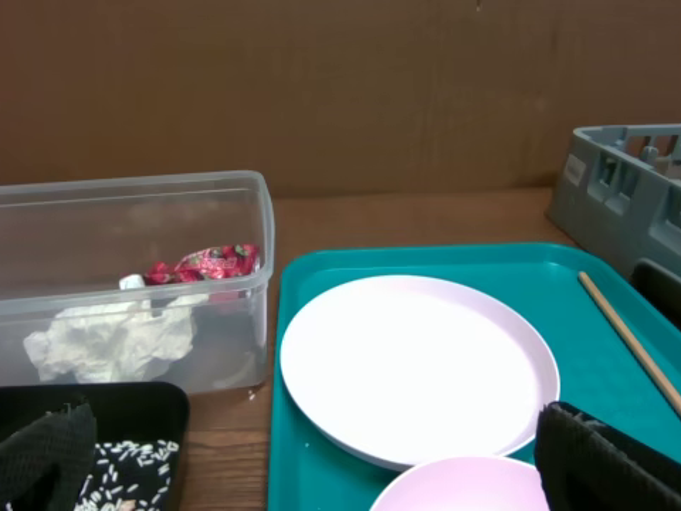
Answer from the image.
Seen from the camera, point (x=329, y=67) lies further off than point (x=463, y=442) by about 260 millimetres.
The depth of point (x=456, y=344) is 355 millimetres.
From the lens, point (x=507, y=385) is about 318 millimetres away.
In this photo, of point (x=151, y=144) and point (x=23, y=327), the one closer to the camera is point (x=23, y=327).
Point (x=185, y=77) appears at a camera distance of 533 millimetres.
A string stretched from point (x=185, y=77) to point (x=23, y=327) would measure 376 millimetres.
